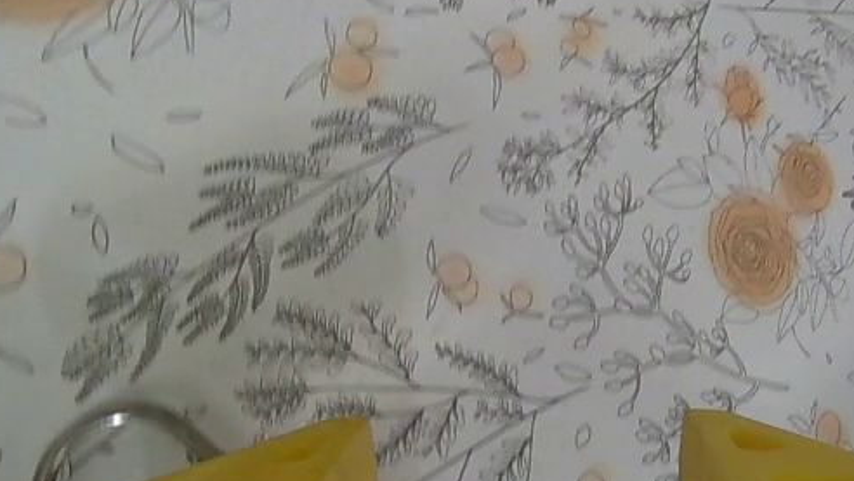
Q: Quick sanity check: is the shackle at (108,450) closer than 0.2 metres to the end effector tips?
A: yes
